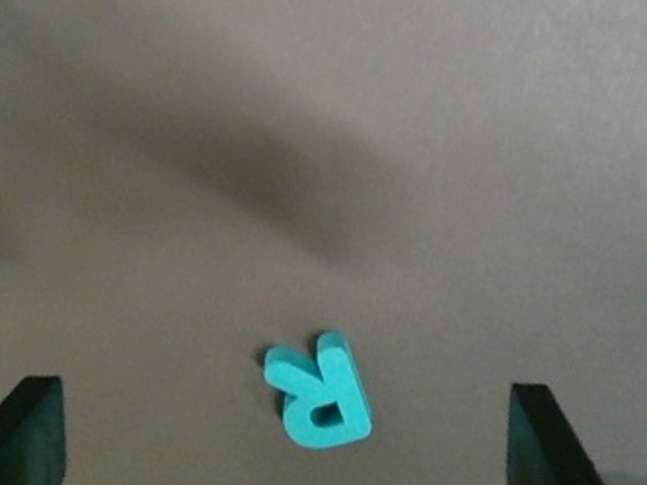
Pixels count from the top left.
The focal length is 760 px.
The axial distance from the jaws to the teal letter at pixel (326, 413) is 62 mm.
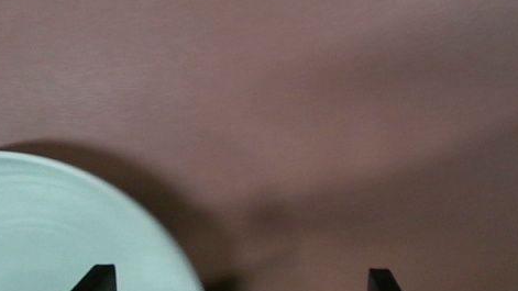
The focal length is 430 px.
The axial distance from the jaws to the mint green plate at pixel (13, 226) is 55 mm.
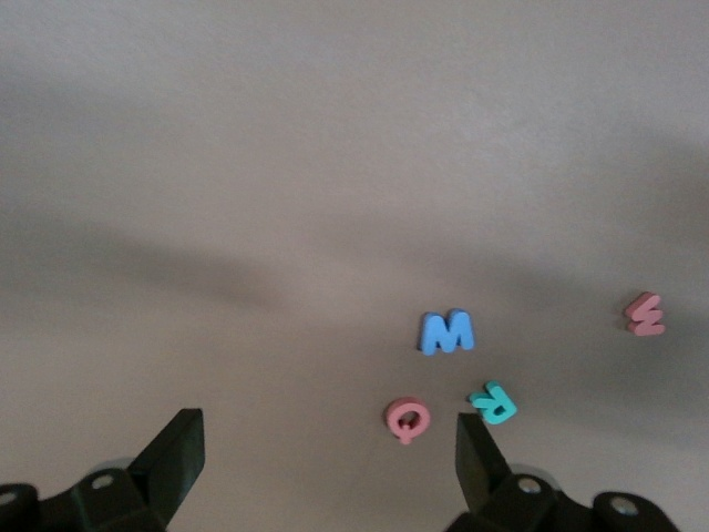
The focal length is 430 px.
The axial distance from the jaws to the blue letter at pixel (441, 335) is 148 mm.
